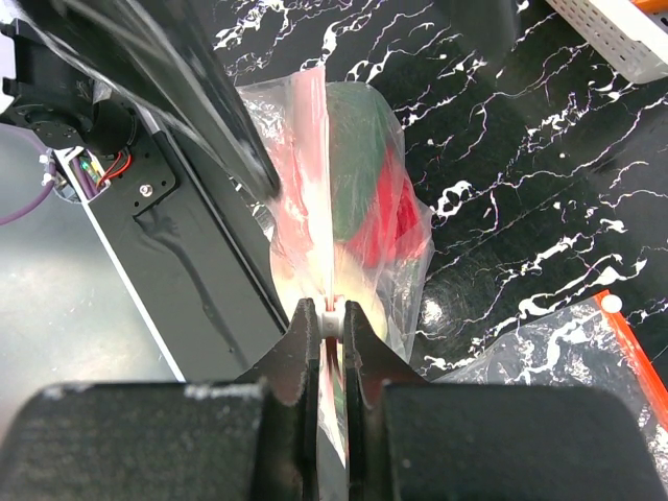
How far is pixel (261, 229) from me, looking through this camera? Tell me briefly.
Roughly 443 millimeters.
Based on this photo, what's the distance between pixel (607, 287) and pixel (275, 377)? Tell me briefly.
Estimated: 398 millimeters.
What distance separates pixel (234, 335) from pixel (144, 23)? Tell me briefly.
Roughly 383 millimeters.
Work out how far pixel (261, 229) is from pixel (25, 335). Tell me briefly.
roughly 316 millimeters
Seen from the camera, which is farther off, pixel (144, 23) or pixel (607, 287)? Answer in a sentence.
I'd go with pixel (607, 287).
Tell me the distance from the camera to pixel (607, 186). Tell me briefly.
Roughly 383 millimeters.
is the camera less than 190 millimeters away from pixel (234, 335)
Write 1 for yes and 0 for no.
0
Which is the closer of the two, pixel (275, 377) or pixel (25, 335)? Answer in a sentence.
Pixel (275, 377) is closer.
